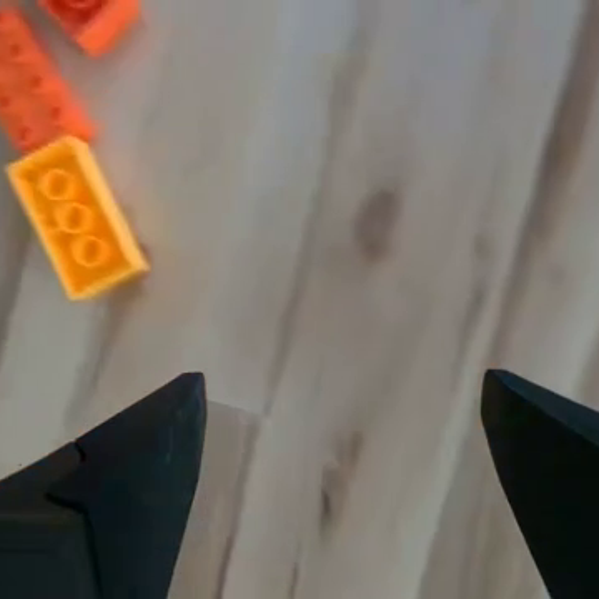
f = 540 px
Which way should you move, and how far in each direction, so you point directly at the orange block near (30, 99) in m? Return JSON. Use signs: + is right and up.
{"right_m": -0.131, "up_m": 0.055}
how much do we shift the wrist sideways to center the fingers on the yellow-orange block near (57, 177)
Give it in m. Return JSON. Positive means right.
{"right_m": -0.117}
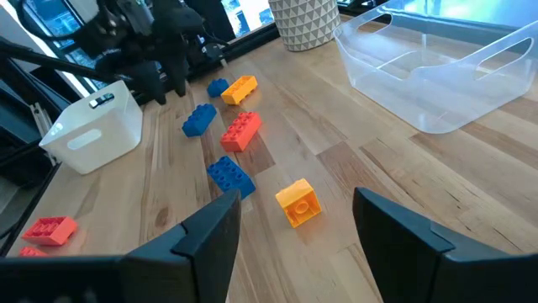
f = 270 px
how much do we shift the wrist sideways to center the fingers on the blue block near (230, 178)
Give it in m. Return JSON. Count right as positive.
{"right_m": -0.060}
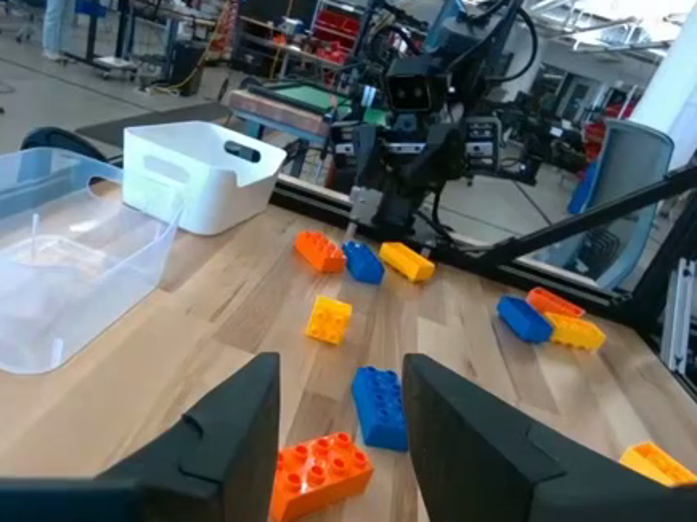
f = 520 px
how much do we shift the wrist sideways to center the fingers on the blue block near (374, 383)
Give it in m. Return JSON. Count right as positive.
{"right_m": 0.041}
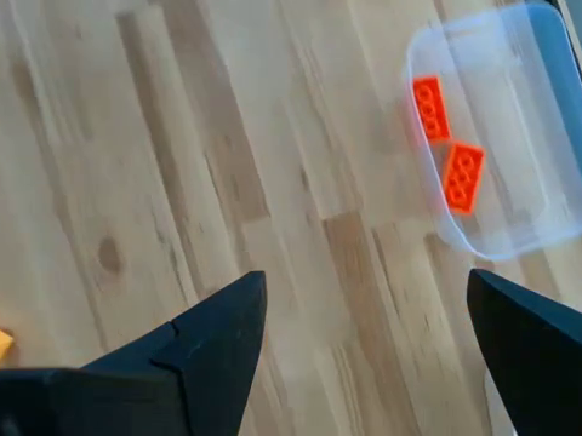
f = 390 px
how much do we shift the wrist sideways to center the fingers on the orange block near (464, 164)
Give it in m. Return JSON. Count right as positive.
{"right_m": 0.120}
